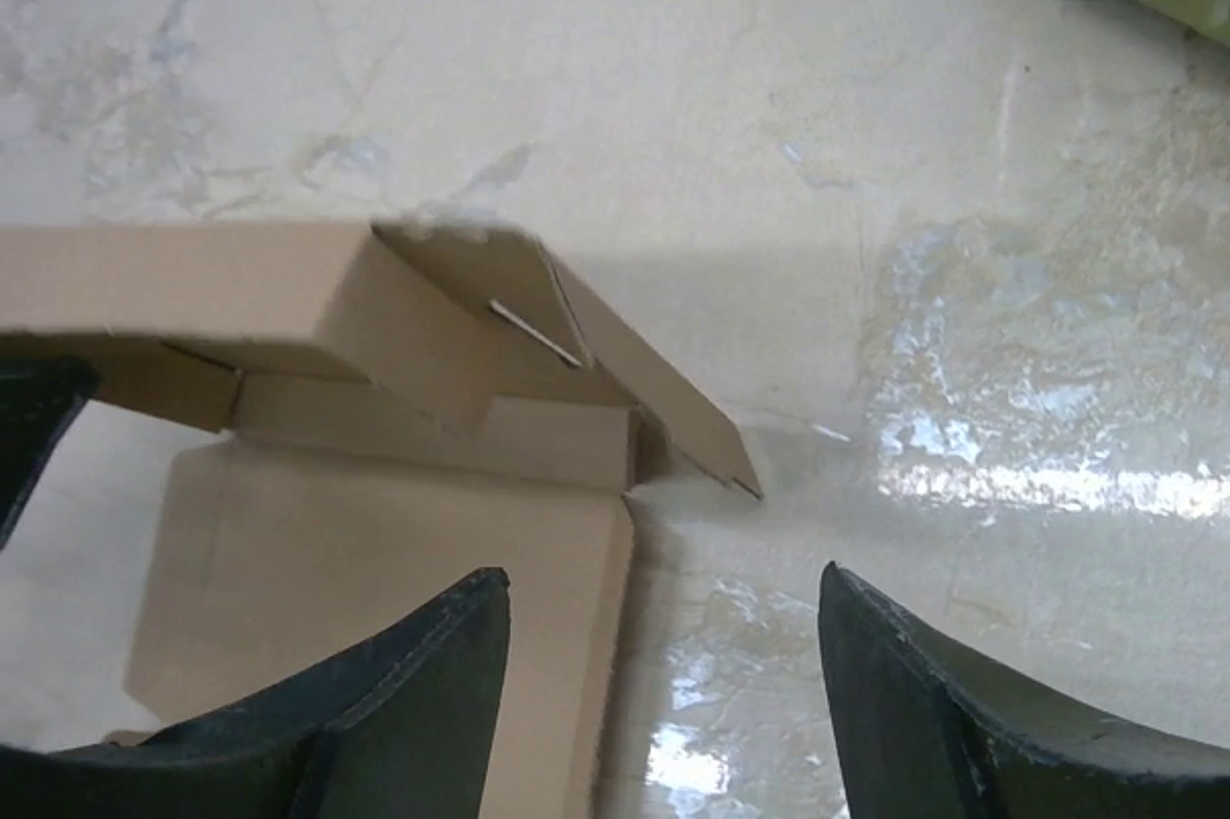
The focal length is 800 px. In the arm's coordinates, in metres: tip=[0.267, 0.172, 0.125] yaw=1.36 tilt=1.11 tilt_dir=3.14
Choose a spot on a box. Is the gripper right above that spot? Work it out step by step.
Box: pixel (440, 409)
Where the gripper would land: (800, 608)
Error right in the picture ≈ -0.055 m
Error up in the picture ≈ 0.040 m
Picture right, in the arm's axes = (cos(yaw), sin(yaw)) = (cos(1.36), sin(1.36)) = (0.209, 0.978)
Picture up, in the arm's axes = (-sin(yaw), cos(yaw)) = (-0.978, 0.209)
Move = error right × picture right + error up × picture up = -0.055 × (0.209, 0.978) + 0.040 × (-0.978, 0.209) = (-0.051, -0.045) m
New position = tip + move = (0.267, 0.172) + (-0.051, -0.045) = (0.216, 0.127) m
Distance to move = √((-0.051)² + (-0.045)²) = 0.068 m
Lined up (within 0.02 m)? 0.068 ≥ 0.02, so no
